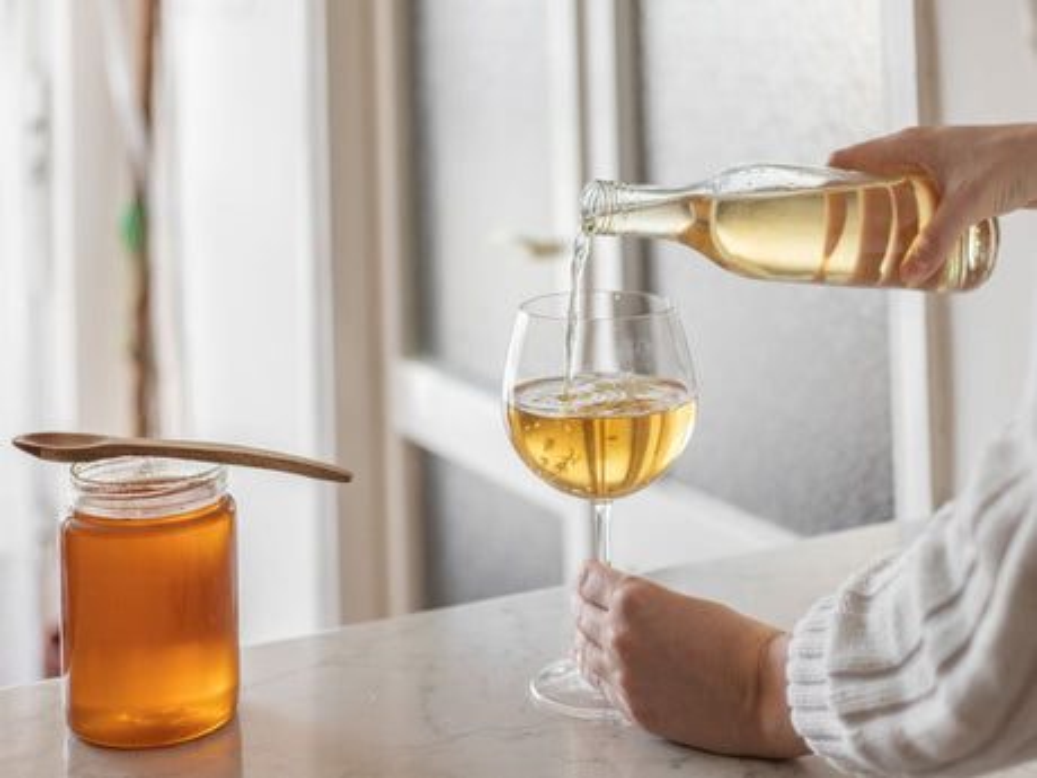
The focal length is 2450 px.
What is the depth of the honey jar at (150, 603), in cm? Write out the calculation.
Edge pixels: (146, 457), (152, 748)
Physical size parallel to the image plane ~ 13.7 cm
Size in the image = sqrt((152 - 146)**2 + (748 - 457)**2) = 291 px
Distance from the camera = focal length * physical size / size in the image = 2450 * 13.7 / 291 = 115.3 cm
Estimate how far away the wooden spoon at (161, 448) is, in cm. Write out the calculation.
Edge pixels: (12, 444), (342, 467)
Physical size parallel to the image plane ~ 15.9 cm
Size in the image = sqrt((342 - 12)**2 + (467 - 444)**2) = 331 px
Distance from the camera = focal length * physical size / size in the image = 2450 * 15.9 / 331 = 117.7 cm
